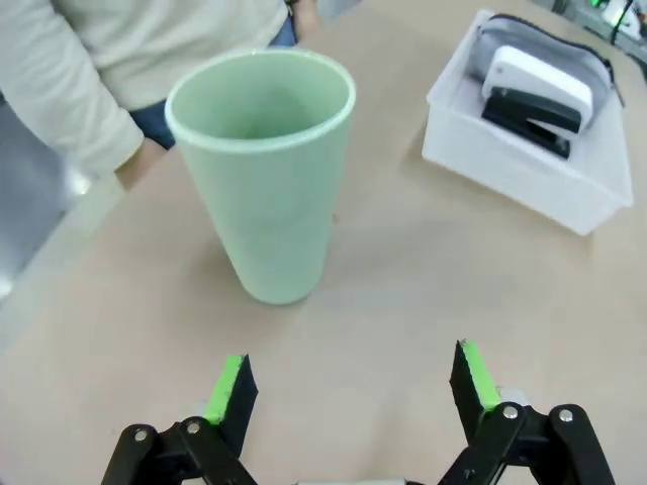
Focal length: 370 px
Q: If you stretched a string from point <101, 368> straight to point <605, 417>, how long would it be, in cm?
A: I get 42.2 centimetres.
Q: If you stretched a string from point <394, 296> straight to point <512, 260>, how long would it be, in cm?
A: I get 11.7 centimetres.
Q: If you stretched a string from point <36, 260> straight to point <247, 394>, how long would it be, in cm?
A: I get 178.5 centimetres.
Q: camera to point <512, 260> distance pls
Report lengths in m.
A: Approximately 0.297 metres.
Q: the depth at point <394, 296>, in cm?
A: 28.0 centimetres from the camera.
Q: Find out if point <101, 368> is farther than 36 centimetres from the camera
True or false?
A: False
